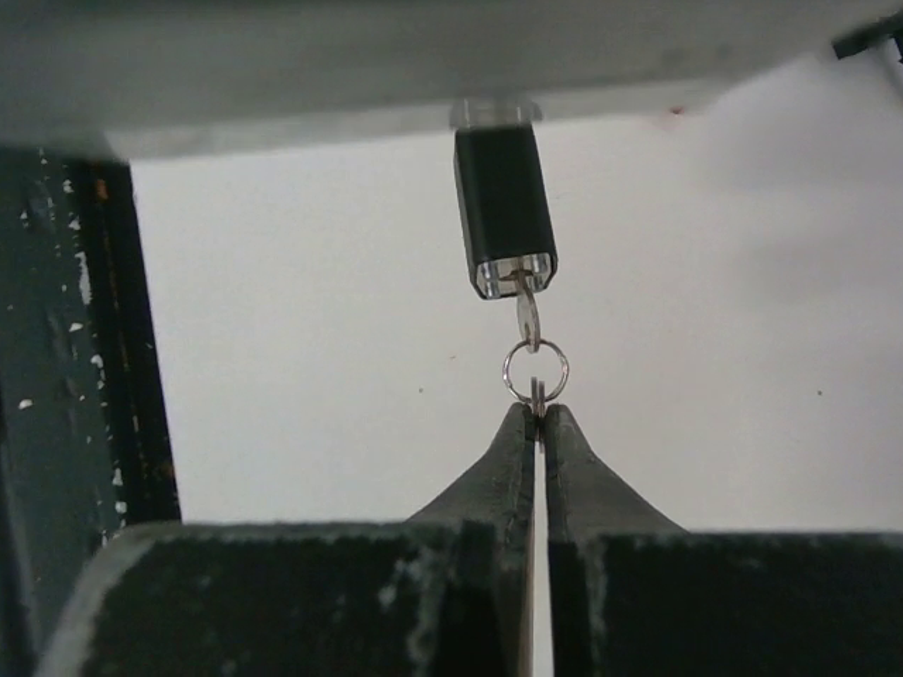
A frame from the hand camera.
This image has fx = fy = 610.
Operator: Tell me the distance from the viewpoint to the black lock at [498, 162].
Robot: 129 millimeters.
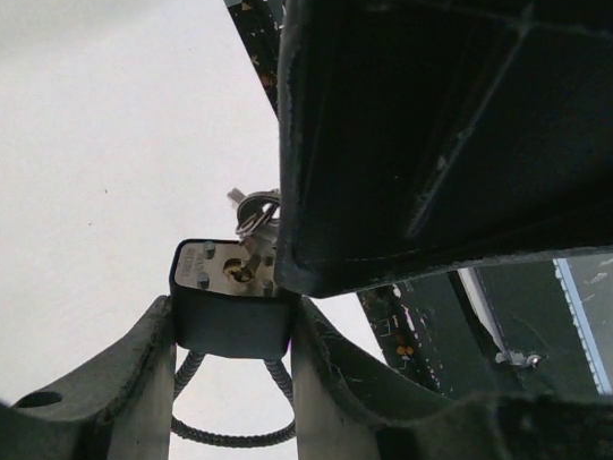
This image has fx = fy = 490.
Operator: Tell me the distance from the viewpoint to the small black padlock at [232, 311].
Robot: 127 millimeters.
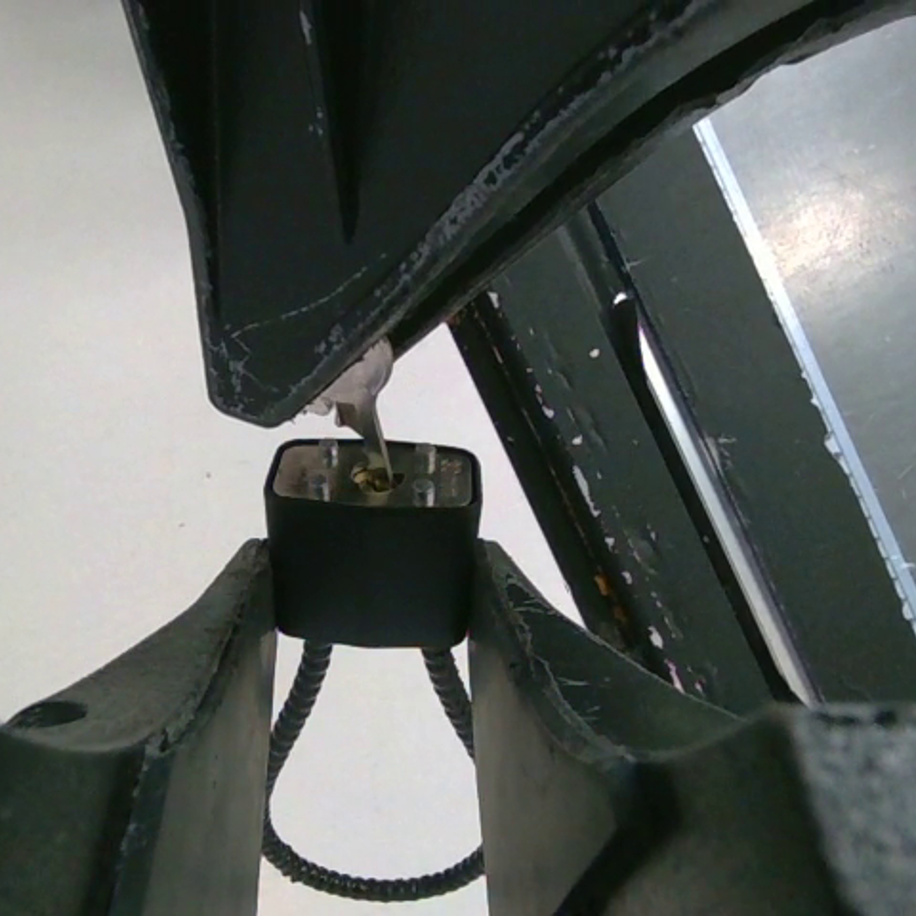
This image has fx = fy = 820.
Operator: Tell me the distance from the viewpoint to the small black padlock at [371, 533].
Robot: 126 millimeters.
